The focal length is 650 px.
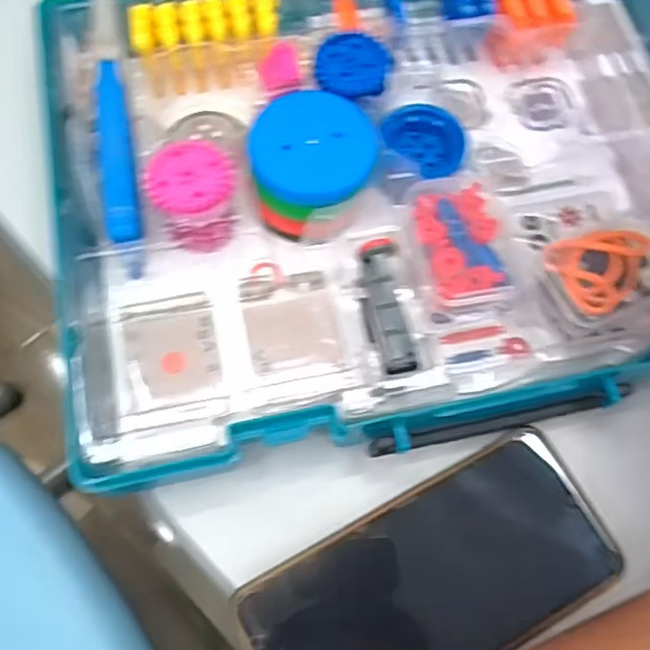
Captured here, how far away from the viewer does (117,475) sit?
0.827 feet

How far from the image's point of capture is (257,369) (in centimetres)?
31.0

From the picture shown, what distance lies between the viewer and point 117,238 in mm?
290

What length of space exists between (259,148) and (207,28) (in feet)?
0.260

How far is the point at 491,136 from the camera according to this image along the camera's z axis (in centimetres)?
36.3

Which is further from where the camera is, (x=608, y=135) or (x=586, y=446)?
(x=608, y=135)

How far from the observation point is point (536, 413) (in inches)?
11.82

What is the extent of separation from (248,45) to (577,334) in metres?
0.226

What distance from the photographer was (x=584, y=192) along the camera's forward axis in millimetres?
355

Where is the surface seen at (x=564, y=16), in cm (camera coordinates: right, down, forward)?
(13.0, -16.8, 35.3)

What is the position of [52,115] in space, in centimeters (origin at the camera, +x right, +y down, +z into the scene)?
(-13.1, -10.1, 31.0)

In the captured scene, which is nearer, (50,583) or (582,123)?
(582,123)

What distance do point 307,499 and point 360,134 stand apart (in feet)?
0.574

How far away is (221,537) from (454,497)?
0.335 meters

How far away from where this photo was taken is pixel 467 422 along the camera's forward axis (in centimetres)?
28.7

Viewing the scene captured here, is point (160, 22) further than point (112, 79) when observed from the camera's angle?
Yes

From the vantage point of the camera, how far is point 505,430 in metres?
0.304

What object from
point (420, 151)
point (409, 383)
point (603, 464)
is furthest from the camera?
point (420, 151)

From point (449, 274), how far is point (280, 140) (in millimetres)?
103

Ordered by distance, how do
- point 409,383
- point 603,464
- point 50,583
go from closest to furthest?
point 409,383
point 603,464
point 50,583

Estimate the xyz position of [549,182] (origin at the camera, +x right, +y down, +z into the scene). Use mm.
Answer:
(124, -79, 357)

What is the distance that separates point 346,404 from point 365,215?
0.401 ft

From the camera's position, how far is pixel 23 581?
0.543 metres
